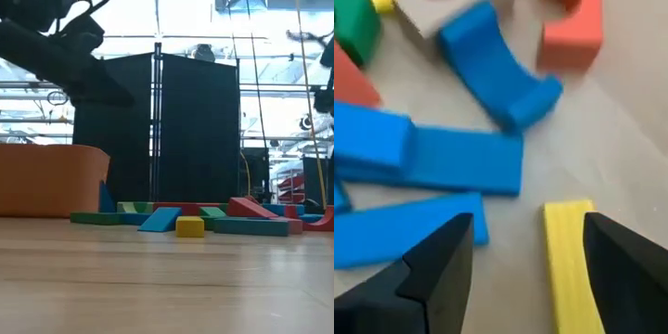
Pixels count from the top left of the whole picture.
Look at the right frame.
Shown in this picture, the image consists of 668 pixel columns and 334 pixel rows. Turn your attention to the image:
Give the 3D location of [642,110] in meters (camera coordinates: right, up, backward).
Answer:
(0.079, 0.032, -0.203)

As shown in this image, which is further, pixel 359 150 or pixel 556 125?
pixel 556 125

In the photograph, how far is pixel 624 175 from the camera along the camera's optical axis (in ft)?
0.637

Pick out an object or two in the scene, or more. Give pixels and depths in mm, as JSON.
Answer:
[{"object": "yellow bar", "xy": [574, 285], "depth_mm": 166}]

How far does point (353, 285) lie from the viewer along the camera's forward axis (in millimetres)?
176

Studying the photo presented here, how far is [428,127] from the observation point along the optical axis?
0.180 m

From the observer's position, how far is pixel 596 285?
0.094 m

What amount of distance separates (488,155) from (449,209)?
0.032 metres

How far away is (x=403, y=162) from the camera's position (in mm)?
164

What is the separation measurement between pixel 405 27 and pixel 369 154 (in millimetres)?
78

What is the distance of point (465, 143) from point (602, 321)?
0.357 feet

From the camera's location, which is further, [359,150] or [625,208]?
[625,208]

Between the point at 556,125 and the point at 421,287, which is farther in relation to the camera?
the point at 556,125

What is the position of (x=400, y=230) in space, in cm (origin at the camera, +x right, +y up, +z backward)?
(-4.7, -2.9, -16.8)

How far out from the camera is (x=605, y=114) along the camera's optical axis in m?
0.201

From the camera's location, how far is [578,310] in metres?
0.164

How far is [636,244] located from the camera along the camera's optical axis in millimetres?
82

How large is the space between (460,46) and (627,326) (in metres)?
0.145
